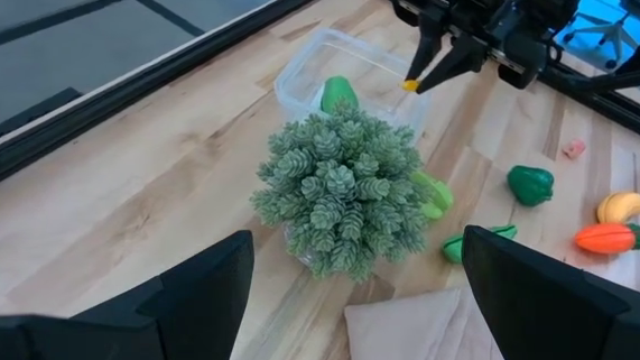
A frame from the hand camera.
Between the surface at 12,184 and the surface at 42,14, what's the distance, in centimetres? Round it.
~190 centimetres
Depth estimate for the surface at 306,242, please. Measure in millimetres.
~276 millimetres
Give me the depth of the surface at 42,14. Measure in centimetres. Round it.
~172 centimetres
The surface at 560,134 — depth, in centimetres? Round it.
~60 centimetres
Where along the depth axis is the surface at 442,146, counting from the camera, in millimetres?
~508 millimetres
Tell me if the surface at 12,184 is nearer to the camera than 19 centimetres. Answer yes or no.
No
